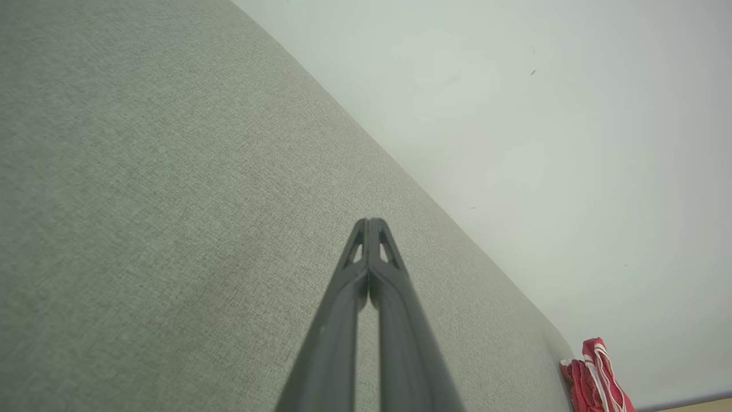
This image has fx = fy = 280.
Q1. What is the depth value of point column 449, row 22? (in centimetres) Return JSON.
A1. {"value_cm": 45.4}

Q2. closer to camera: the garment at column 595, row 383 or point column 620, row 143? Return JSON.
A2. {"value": "garment at column 595, row 383"}

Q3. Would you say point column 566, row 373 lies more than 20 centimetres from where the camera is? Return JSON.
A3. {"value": true}

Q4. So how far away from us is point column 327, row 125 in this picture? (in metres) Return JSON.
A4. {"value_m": 0.324}

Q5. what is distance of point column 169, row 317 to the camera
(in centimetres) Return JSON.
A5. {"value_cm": 13.0}

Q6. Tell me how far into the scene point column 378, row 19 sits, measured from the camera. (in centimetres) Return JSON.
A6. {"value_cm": 46.8}

